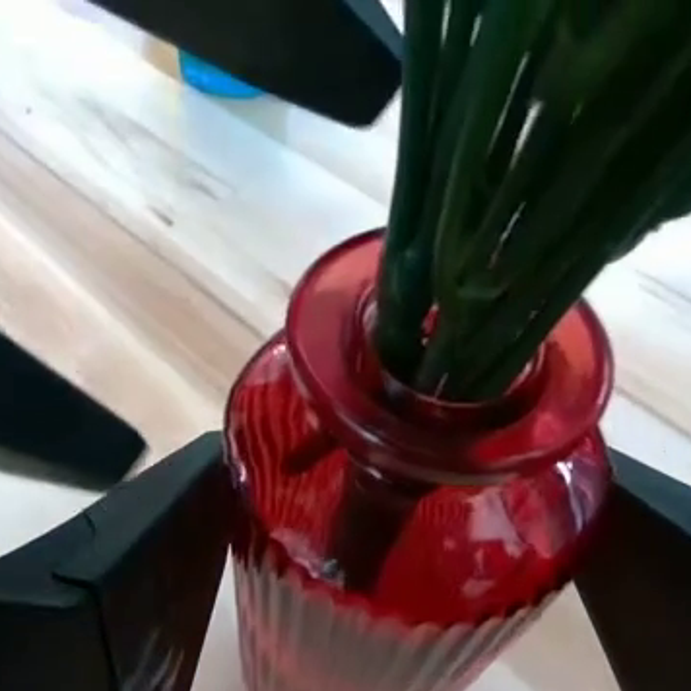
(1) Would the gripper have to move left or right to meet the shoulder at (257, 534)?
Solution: Left
